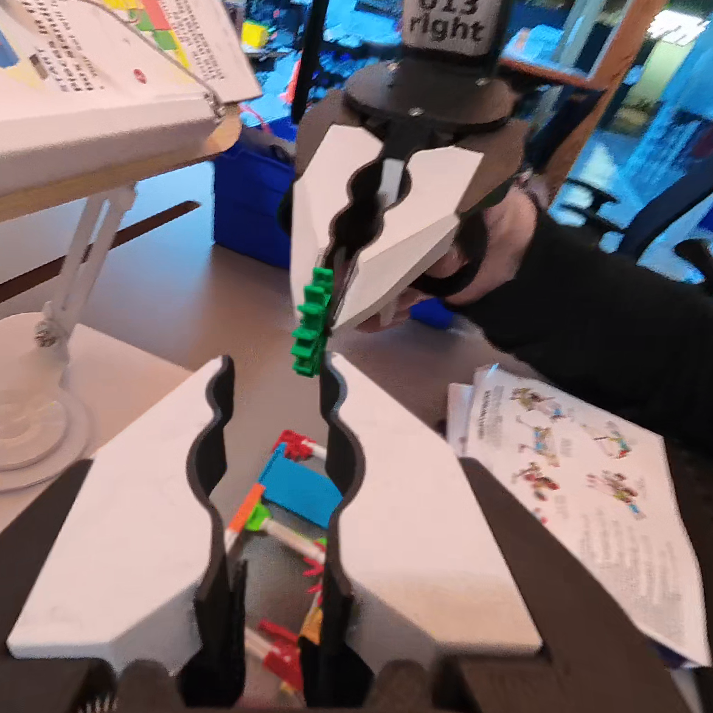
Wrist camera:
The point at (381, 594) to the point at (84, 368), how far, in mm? Approx. 310 mm
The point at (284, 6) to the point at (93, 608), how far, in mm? Approx. 5417 mm
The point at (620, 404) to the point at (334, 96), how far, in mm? Approx. 304 mm
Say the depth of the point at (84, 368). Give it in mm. Approx. 310 mm
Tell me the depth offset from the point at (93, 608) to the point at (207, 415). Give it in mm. Approx. 43 mm
